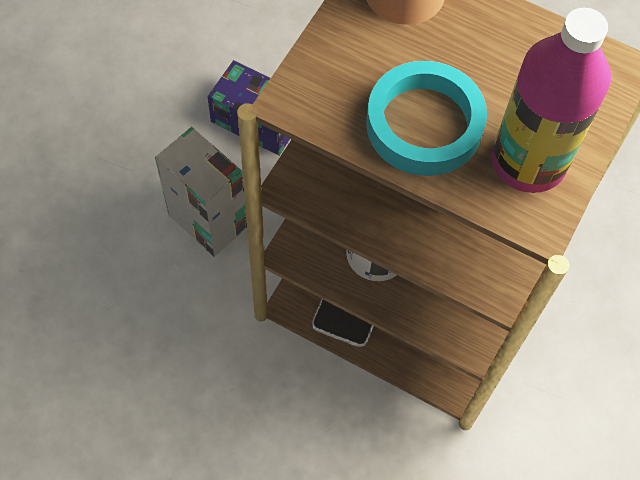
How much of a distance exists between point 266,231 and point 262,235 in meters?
0.284

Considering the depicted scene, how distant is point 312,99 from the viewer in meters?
0.916

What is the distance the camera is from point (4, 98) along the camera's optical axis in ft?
4.897

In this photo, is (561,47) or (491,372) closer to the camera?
(561,47)

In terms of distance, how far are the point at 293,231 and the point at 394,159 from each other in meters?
0.361

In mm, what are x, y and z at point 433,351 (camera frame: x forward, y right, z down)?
(1163, 128, 126)

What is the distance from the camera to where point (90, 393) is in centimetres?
130.9

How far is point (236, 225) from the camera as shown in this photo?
1.377 m

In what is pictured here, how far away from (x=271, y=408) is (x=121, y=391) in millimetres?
193

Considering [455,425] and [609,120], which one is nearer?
[609,120]

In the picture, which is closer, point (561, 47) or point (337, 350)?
point (561, 47)

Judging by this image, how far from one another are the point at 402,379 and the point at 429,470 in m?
0.119

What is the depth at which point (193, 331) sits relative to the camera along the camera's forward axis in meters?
1.348

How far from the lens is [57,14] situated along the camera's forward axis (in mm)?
1559

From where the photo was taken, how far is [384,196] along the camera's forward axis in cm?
106.1

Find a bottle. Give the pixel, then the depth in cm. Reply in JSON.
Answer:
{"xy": [553, 104], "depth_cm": 76.3}

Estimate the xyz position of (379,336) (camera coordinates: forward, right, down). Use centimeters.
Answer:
(134.2, 7.8, 12.6)

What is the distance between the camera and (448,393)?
1.311m
